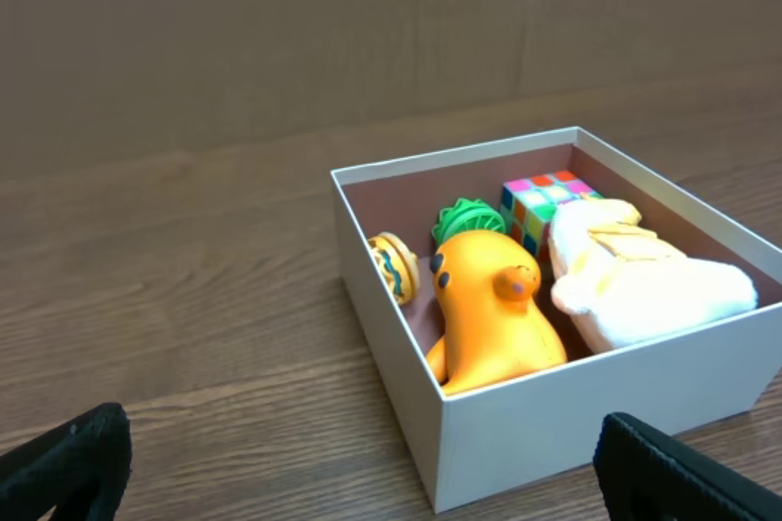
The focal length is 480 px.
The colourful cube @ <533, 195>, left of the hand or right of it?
right
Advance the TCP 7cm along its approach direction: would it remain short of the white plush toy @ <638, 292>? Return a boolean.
true
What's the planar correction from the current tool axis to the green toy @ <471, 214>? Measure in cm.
7.5cm to the right / 5.0cm down
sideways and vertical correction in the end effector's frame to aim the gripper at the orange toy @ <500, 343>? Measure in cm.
6.7cm to the right / 6.8cm down
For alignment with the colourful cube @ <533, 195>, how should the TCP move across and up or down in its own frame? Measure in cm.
12.1cm to the right / 3.9cm down
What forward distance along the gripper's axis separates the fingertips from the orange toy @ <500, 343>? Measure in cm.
12.1cm
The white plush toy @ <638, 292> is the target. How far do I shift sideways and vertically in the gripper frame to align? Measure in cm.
13.8cm to the right / 4.9cm down
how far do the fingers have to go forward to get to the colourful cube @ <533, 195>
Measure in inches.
10.2in
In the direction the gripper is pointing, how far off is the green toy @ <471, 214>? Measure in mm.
249mm
